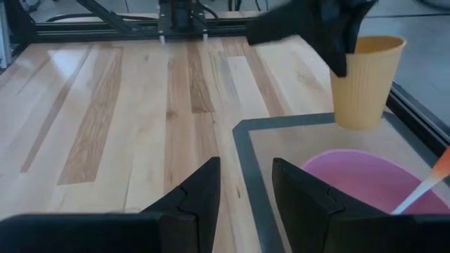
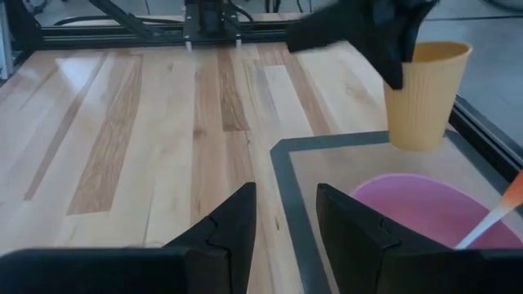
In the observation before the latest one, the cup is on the right.
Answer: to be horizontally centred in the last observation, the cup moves left.
